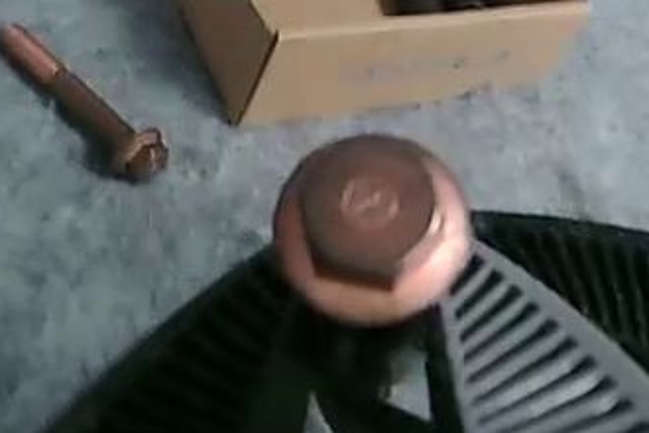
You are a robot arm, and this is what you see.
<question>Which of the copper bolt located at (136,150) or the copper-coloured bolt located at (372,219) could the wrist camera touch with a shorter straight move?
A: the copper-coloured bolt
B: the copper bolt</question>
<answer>A</answer>
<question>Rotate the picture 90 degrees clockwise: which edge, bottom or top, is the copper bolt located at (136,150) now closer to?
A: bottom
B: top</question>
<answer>B</answer>
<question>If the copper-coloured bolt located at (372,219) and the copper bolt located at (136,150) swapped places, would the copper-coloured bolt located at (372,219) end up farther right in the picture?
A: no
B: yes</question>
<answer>A</answer>
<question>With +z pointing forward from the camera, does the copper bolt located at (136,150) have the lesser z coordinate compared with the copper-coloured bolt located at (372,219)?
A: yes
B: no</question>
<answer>B</answer>
